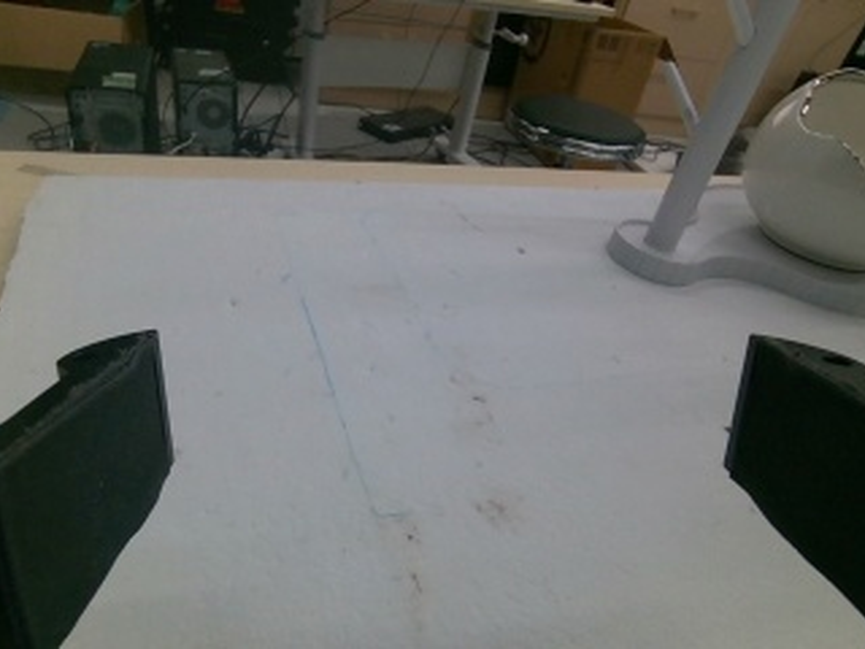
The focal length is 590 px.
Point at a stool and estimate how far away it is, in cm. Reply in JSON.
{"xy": [566, 128], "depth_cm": 126.6}
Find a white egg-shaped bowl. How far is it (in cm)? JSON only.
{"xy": [852, 160], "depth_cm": 33.5}
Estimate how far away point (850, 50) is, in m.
3.00
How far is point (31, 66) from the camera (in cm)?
207.8
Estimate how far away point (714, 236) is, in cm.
39.6
